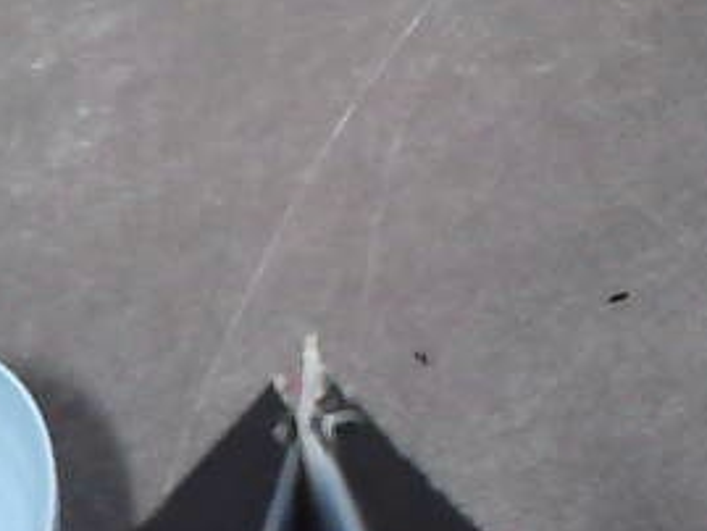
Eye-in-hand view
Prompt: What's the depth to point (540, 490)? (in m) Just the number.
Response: 0.271

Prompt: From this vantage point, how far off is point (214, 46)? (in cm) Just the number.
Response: 48.8

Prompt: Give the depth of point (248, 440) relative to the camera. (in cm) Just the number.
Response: 11.2

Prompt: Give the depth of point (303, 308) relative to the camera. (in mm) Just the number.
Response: 341

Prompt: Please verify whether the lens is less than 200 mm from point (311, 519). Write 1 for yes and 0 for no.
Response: 1

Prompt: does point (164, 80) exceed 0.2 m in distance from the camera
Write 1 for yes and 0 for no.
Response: 1

